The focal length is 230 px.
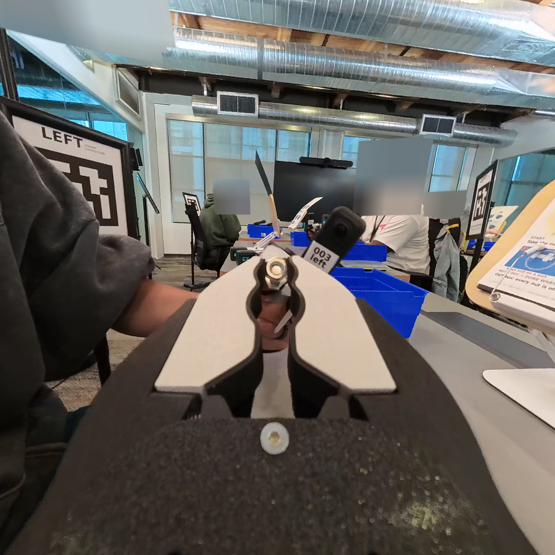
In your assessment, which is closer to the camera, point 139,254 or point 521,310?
point 521,310

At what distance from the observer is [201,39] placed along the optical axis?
8.581 feet

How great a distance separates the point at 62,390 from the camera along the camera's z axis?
124.3 centimetres

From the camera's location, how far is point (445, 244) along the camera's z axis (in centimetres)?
128.6

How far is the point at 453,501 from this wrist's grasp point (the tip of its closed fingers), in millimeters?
118

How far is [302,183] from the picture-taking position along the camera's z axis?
3.962 m

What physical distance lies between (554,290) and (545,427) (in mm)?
161

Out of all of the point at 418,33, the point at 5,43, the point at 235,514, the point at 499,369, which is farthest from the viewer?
the point at 418,33

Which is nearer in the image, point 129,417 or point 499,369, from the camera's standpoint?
point 129,417

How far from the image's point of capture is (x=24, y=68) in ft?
9.977

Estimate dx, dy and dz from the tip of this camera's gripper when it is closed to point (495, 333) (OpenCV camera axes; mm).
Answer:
(482, 133, 370)

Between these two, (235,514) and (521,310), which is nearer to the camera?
(235,514)

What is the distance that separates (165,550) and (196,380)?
3.2 centimetres

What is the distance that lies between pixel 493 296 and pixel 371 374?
369 millimetres

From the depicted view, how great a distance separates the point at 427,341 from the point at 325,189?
156.00 inches

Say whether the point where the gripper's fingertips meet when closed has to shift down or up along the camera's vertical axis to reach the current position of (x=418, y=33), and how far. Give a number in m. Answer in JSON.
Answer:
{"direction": "up", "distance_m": 2.456}

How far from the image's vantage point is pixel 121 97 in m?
3.545

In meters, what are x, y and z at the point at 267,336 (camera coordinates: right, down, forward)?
(-0.011, 0.065, 0.257)

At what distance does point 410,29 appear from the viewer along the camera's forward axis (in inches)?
91.21

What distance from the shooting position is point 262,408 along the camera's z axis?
0.282m

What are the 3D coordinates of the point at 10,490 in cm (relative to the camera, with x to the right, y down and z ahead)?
(-27.4, 21.9, 23.9)

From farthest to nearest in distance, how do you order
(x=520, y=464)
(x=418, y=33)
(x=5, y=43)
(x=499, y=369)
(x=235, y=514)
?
(x=418, y=33)
(x=5, y=43)
(x=499, y=369)
(x=520, y=464)
(x=235, y=514)

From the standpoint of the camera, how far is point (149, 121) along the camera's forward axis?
421.1 cm

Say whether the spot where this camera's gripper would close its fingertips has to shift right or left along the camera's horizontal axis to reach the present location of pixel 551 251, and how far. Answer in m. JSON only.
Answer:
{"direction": "right", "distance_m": 0.356}

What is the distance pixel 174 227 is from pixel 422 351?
528.8 centimetres

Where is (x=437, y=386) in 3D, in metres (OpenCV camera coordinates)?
(0.044, 0.030, 0.063)

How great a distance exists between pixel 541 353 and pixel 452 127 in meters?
5.675
